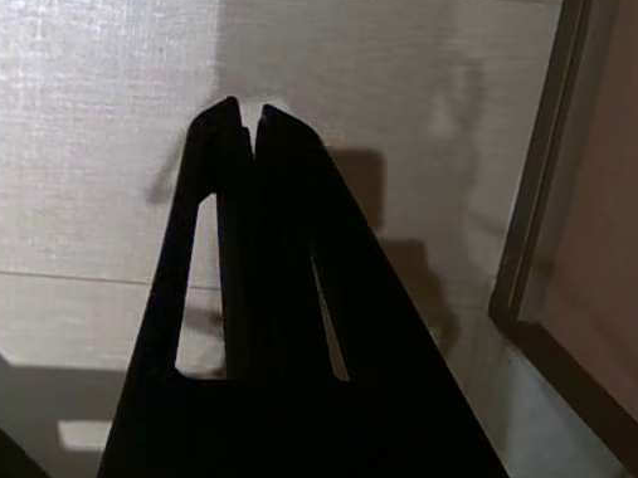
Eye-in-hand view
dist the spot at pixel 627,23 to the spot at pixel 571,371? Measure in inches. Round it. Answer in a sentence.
A straight line from the spot at pixel 627,23 to the spot at pixel 571,371 would be 7 in long.

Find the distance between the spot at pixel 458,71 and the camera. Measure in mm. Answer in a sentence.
The z-distance from the camera to the spot at pixel 458,71 is 498 mm.

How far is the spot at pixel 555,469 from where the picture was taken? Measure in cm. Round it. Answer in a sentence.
The spot at pixel 555,469 is at a depth of 61 cm.

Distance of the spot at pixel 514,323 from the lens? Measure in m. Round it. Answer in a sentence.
Measured from the camera, the spot at pixel 514,323 is 0.53 m away.

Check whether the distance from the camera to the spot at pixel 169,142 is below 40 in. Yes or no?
yes

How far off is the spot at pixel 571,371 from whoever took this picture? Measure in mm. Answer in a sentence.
The distance between the lens and the spot at pixel 571,371 is 470 mm.

